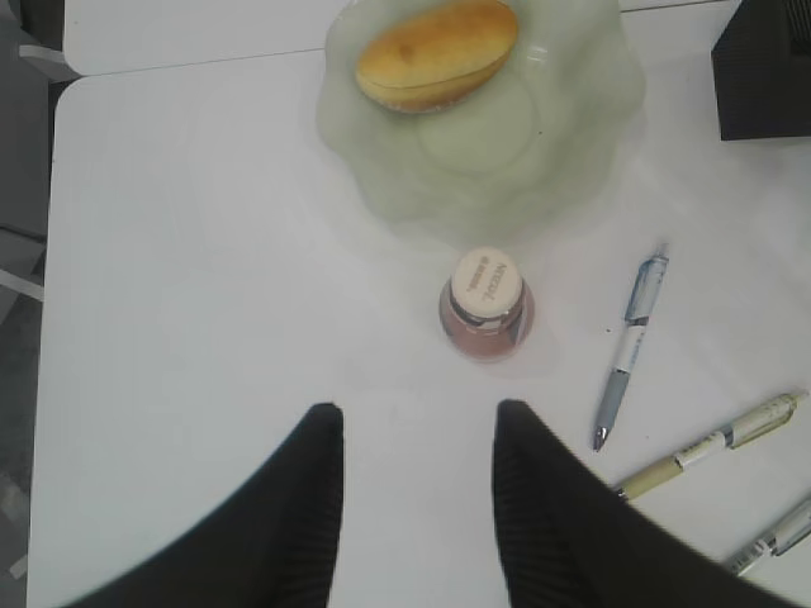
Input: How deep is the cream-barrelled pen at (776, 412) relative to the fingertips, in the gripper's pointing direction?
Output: 0.24 meters in the pointing direction.
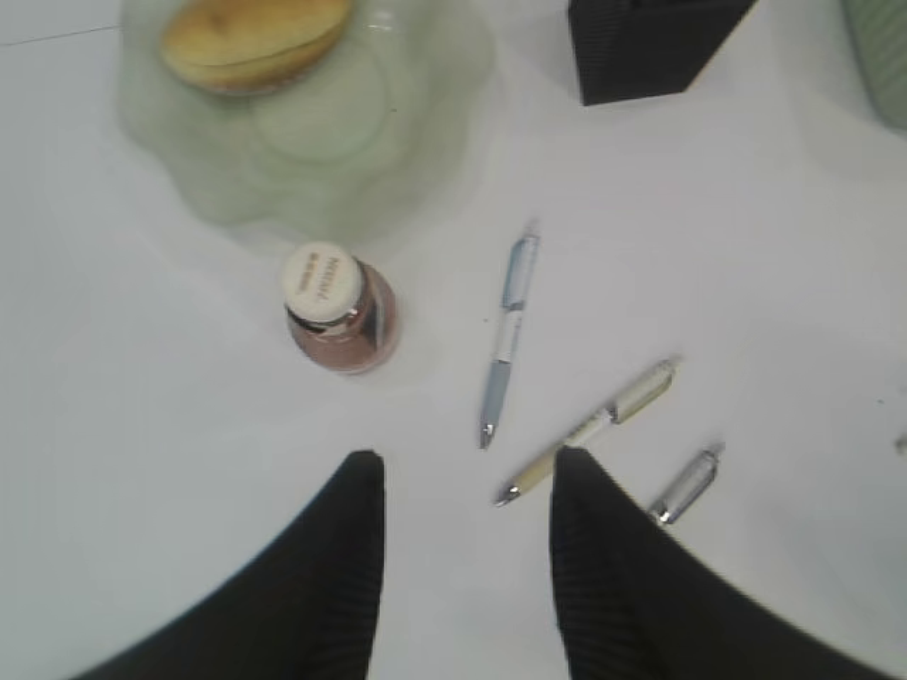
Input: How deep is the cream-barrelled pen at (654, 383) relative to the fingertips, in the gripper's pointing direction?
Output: 0.29 meters in the pointing direction.
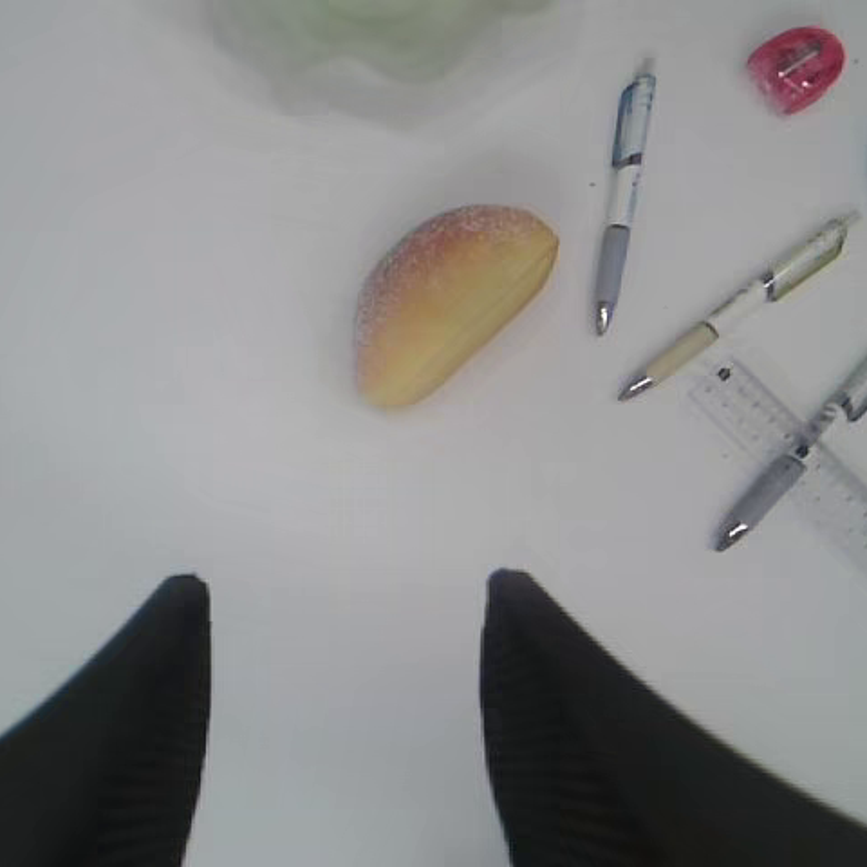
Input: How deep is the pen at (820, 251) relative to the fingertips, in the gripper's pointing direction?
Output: 0.33 meters in the pointing direction.
